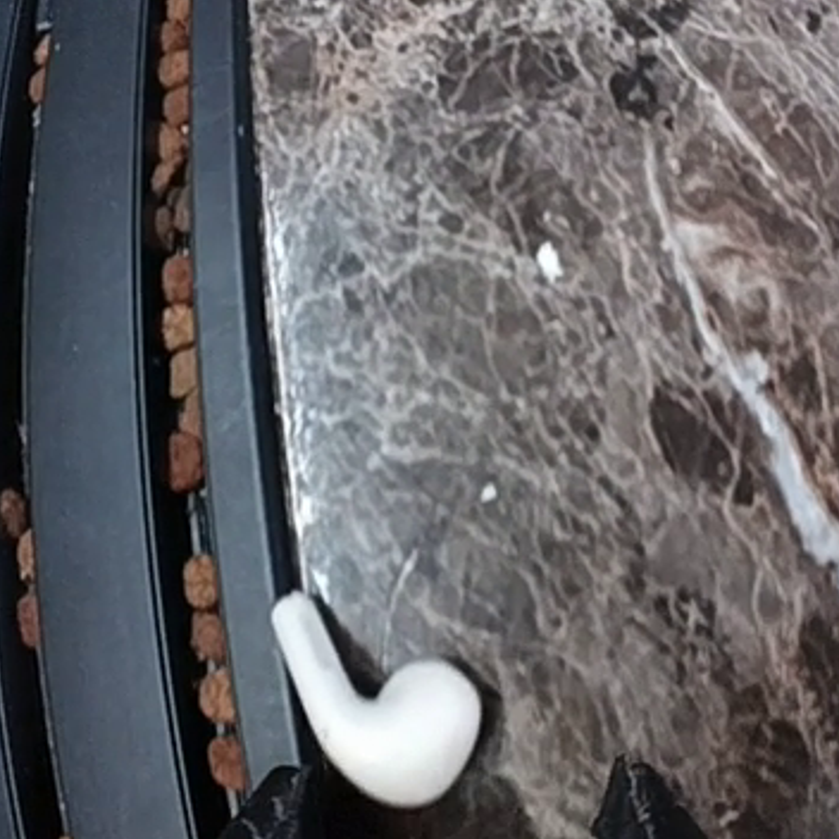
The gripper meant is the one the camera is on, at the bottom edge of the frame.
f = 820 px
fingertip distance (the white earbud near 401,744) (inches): 0.5
